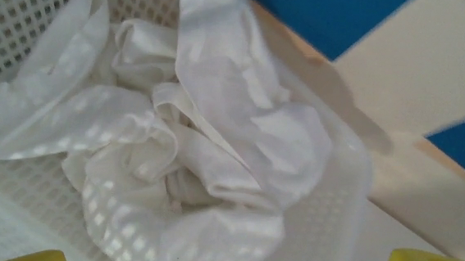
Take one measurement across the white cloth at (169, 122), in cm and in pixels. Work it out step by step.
Real size: about 25.5 cm
Edges: (54, 21), (282, 220)
Size in the image = sqrt((282 - 54)^2 + (220 - 21)^2) = 303 px
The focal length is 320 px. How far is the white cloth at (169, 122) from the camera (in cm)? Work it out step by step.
Distance = focal length * real size / size in the image = 320 * 25.5 / 303 = 26.9 cm
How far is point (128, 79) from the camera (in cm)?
28.4
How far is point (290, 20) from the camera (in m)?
0.28
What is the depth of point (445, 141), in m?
0.31
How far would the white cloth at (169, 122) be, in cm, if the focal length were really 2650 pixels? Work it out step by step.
Distance = focal length * real size / size in the image = 2650 * 25.5 / 303 = 223.0 cm
